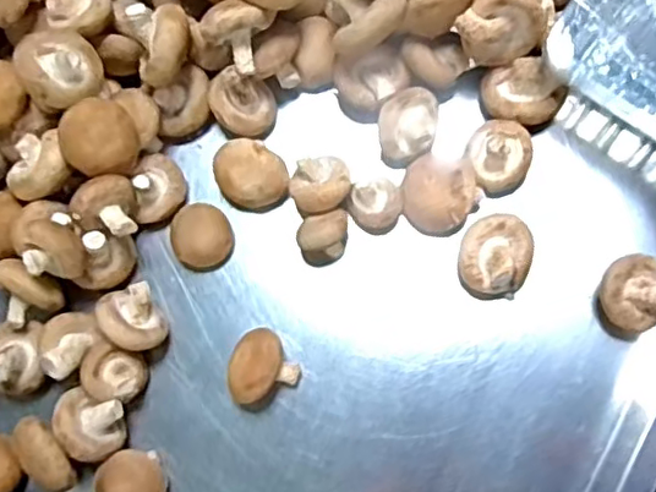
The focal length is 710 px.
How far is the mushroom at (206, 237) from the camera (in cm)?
51.6
